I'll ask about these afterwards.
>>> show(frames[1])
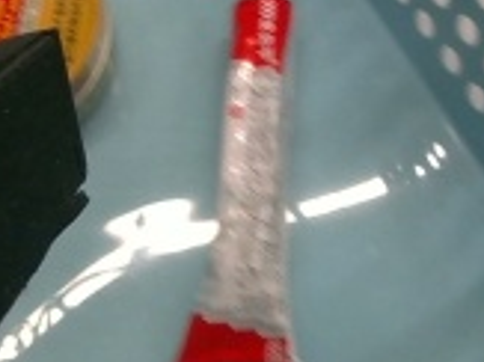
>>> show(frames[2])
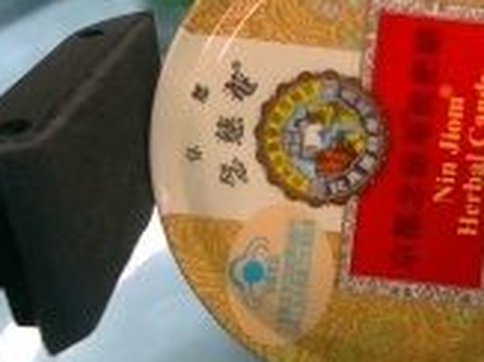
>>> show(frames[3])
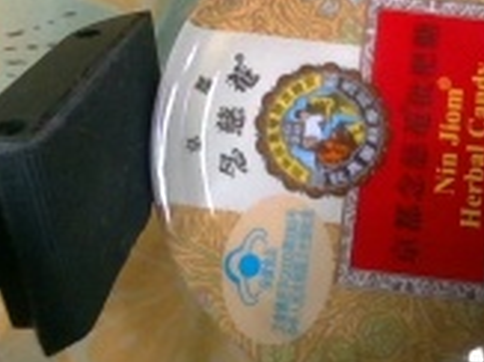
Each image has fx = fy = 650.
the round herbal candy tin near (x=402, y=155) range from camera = 7.7 cm
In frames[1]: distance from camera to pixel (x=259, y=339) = 16.6 cm
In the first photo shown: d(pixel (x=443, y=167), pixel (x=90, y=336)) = 11.3 cm
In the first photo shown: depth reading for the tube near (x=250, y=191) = 17.4 cm
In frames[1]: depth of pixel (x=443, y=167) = 19.9 cm
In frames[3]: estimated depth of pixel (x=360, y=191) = 7.9 cm
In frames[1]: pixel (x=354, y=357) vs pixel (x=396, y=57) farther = pixel (x=396, y=57)
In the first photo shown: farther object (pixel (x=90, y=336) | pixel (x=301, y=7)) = pixel (x=301, y=7)
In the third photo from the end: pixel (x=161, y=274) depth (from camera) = 18.8 cm
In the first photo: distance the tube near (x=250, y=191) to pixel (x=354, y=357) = 5.4 cm
